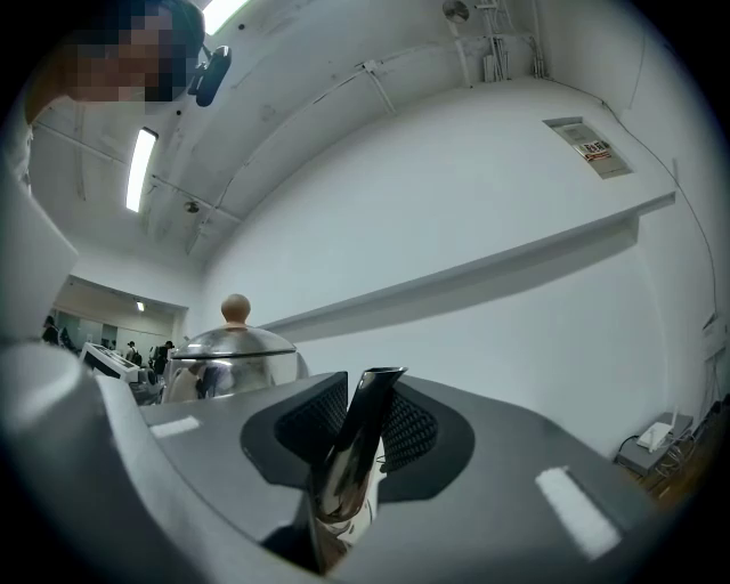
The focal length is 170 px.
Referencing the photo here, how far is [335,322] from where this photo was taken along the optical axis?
40.86 inches

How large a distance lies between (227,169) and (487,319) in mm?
2515

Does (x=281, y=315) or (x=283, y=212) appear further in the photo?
(x=283, y=212)

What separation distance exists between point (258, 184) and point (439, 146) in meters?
1.865

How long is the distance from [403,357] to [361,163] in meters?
1.279

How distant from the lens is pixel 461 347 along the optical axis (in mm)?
683

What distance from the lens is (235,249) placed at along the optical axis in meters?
1.867

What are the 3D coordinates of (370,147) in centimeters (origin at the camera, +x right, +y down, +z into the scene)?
(3.7, -106.5, 108.2)

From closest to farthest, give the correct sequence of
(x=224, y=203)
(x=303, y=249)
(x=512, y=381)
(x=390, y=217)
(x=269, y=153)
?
(x=512, y=381)
(x=390, y=217)
(x=303, y=249)
(x=269, y=153)
(x=224, y=203)

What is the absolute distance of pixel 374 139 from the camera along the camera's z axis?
1.091m

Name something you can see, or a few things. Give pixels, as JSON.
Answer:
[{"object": "steel spout", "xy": [351, 456]}]

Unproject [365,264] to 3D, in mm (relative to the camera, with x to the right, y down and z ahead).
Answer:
(2, -125, 837)

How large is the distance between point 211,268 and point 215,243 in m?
0.430

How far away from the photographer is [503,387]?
54.7 cm

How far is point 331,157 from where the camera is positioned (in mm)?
1294

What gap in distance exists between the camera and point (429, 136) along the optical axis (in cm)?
85.3

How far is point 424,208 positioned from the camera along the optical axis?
2.480 ft

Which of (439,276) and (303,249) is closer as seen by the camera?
(439,276)
